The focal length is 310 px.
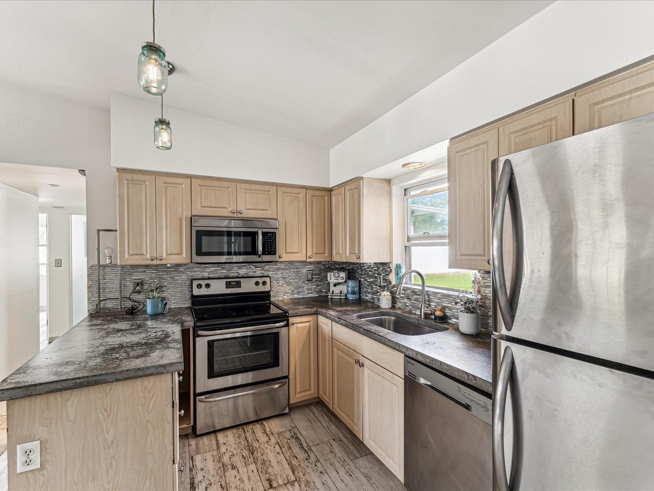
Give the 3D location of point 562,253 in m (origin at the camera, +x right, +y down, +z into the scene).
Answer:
(0.68, 0.02, 0.90)

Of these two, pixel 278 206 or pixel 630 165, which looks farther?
pixel 278 206

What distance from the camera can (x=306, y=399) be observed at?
112 inches

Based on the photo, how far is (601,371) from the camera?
2.67 ft

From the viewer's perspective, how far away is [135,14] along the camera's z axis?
5.24ft

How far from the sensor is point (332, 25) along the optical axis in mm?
1532

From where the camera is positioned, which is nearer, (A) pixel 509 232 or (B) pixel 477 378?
(A) pixel 509 232

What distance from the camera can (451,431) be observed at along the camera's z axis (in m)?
1.45

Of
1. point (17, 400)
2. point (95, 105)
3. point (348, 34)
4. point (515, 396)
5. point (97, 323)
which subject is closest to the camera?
point (515, 396)

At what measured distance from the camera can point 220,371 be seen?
2.46m

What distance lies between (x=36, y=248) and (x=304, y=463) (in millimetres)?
2794

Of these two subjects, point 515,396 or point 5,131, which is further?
point 5,131

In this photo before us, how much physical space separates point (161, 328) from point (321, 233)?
1.74m

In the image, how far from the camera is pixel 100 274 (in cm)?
264

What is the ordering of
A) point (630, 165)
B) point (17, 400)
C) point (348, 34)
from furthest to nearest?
point (348, 34) → point (17, 400) → point (630, 165)

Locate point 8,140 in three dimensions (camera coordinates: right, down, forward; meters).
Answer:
(-2.52, -0.83, 2.46)

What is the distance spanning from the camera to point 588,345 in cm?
84

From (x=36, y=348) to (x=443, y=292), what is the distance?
11.2 feet

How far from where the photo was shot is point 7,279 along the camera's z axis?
8.38 feet

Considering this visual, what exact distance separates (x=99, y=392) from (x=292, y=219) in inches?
83.4

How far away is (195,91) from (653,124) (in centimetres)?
252

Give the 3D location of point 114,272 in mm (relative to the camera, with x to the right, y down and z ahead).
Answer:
(-1853, 237, 2713)

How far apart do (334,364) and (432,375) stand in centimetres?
118
